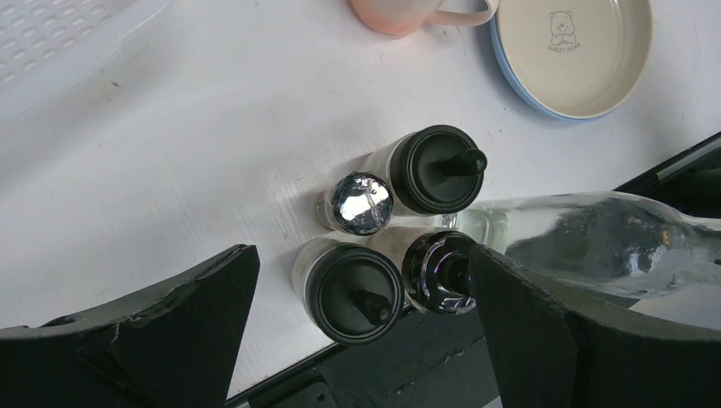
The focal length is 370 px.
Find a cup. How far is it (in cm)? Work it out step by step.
Location: (394, 17)
Opposite edges: (360, 18), (491, 18)
Apparent span = 491 - 360 = 131 px
True span: about 11.7 cm
Depth = focal length * true span / apparent span = 370 * 11.7 / 131 = 33.0 cm
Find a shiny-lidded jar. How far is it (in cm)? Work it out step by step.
Location: (428, 251)
Opposite edges: (421, 310), (422, 227)
Apparent span = sqrt((422 - 421)^2 + (310 - 227)^2) = 83 px
True span: about 5.8 cm
Depth = focal length * true span / apparent span = 370 * 5.8 / 83 = 25.9 cm
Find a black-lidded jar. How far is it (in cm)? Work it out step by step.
Location: (431, 163)
Opposite edges: (409, 134), (449, 212)
Apparent span = sqrt((449 - 409)^2 + (212 - 134)^2) = 88 px
True span: about 5.9 cm
Depth = focal length * true span / apparent span = 370 * 5.9 / 88 = 24.8 cm
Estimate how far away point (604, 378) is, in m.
0.065
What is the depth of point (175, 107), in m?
0.302
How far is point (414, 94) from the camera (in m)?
0.365
